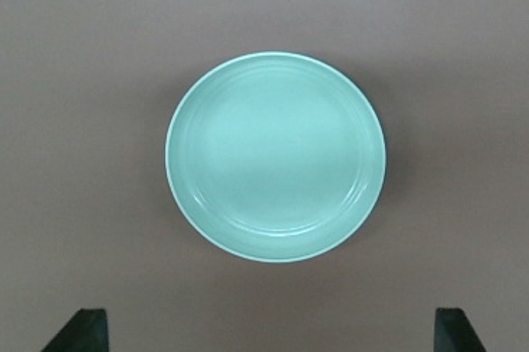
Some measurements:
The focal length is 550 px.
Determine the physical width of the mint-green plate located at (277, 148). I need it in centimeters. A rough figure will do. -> 20cm
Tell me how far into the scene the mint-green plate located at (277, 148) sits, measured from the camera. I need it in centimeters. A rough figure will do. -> 52cm
